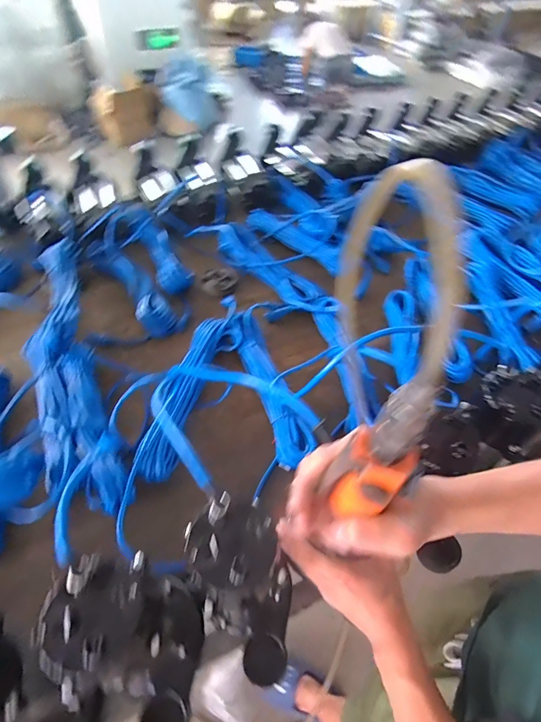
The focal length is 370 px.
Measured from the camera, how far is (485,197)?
120.3 cm

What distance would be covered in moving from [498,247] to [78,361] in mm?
1049

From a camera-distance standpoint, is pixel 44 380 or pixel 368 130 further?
pixel 368 130

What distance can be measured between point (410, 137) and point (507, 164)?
350 mm

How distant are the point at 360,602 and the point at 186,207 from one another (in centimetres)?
101.5

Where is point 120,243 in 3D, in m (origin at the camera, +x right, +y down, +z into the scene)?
(-0.382, -0.299, 0.955)

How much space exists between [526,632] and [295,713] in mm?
997

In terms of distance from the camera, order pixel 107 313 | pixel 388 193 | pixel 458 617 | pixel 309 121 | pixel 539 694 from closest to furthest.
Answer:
pixel 539 694 < pixel 458 617 < pixel 107 313 < pixel 388 193 < pixel 309 121

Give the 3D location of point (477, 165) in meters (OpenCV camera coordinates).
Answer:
(0.735, -0.694, 1.329)

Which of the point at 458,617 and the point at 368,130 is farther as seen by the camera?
the point at 368,130

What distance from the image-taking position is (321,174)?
1125 millimetres

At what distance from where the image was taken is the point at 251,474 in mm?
700

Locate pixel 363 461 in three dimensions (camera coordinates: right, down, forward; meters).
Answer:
(0.054, 0.058, 0.217)

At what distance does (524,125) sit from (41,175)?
71.62 inches

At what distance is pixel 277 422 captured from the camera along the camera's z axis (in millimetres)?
631

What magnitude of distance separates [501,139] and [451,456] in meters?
1.49

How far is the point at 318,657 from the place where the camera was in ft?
3.50

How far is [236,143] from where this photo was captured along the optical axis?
1.15 m

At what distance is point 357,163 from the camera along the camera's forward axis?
1.19 metres

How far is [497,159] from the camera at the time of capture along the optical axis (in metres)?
1.35

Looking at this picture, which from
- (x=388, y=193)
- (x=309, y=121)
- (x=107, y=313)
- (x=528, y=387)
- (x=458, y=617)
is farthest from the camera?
(x=309, y=121)

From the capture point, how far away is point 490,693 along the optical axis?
34.9 cm

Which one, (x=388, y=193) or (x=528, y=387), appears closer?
(x=528, y=387)
